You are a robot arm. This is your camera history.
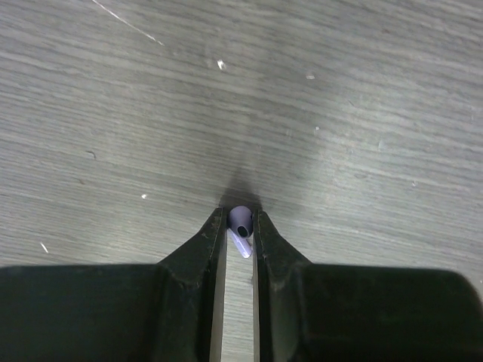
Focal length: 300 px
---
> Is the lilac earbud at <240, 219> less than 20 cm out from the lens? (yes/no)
Yes
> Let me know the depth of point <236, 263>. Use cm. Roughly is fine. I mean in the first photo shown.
17 cm
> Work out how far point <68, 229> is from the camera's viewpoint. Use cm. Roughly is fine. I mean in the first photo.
16 cm
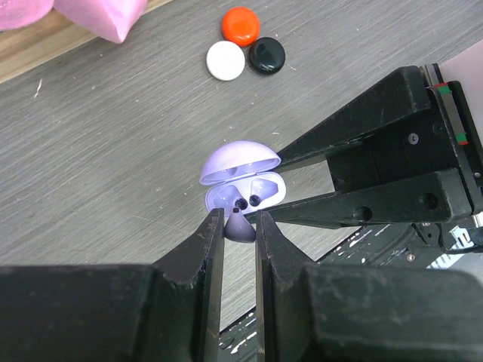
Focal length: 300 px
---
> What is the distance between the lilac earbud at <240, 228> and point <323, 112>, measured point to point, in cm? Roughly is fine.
32 cm
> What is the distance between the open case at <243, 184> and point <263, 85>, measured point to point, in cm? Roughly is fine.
26 cm
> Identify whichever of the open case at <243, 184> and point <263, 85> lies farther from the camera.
Point <263, 85>
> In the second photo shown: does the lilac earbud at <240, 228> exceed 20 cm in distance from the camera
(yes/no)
No
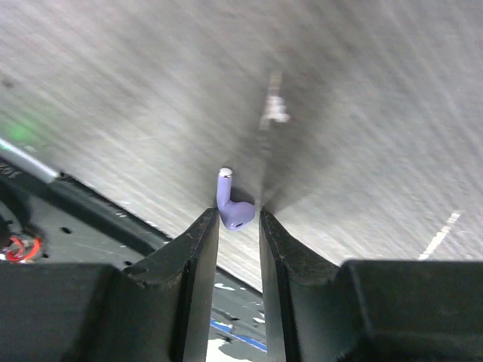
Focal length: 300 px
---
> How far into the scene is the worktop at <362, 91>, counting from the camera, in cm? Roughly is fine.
10 cm
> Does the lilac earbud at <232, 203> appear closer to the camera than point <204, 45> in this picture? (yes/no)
No
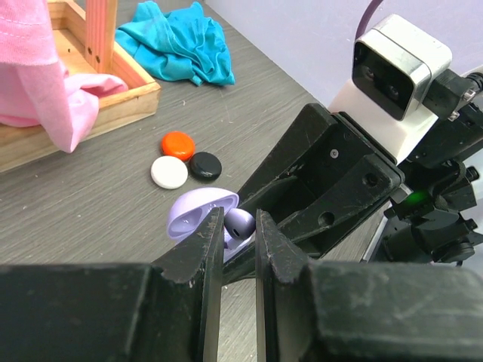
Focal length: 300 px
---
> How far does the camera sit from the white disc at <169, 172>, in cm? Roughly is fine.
40 cm
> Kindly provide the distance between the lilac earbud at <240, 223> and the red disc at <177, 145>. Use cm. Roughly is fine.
31 cm
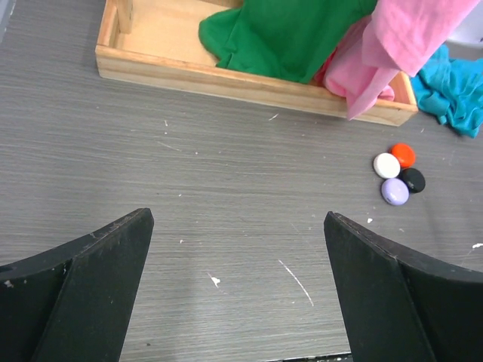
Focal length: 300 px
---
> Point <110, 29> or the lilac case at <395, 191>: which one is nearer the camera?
Point <110, 29>
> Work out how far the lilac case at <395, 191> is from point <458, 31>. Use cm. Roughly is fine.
61 cm
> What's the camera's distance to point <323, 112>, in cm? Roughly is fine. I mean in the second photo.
41 cm
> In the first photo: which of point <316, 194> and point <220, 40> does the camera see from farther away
Point <316, 194>
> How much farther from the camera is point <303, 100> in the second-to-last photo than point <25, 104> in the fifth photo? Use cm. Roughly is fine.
28 cm
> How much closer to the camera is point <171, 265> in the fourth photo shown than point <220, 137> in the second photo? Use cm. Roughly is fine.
31 cm
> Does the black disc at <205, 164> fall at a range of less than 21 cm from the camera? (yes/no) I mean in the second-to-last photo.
No
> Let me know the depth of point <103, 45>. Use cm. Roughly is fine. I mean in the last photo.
41 cm
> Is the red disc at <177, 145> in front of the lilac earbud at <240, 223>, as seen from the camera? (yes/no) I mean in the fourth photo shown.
No
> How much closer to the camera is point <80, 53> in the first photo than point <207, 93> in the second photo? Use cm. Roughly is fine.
27 cm
